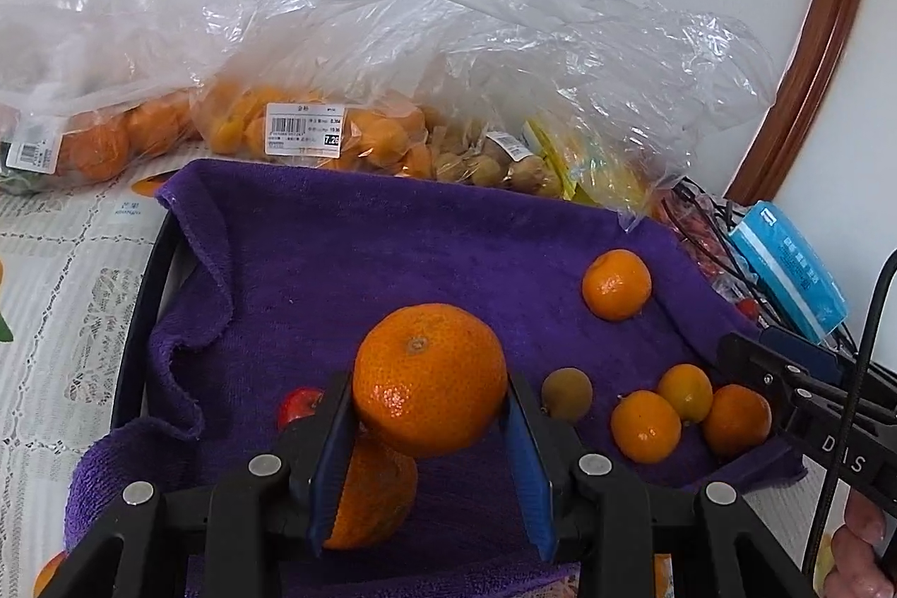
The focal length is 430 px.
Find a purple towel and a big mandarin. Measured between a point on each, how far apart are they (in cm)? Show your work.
Purple towel: at (304, 258), depth ≈ 21.9 cm
Big mandarin: at (429, 369), depth ≈ 10.2 cm
Gap across the image ≈ 7.2 cm
Depth gap = 21.9 − 10.2 = 11.7 cm
Straight-line distance = √(gap across the image² + depth gap²) = √(7.2² + 11.7²) = 13.7 cm
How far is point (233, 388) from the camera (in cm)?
15.3
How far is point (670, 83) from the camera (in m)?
0.177
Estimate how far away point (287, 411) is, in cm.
13.7
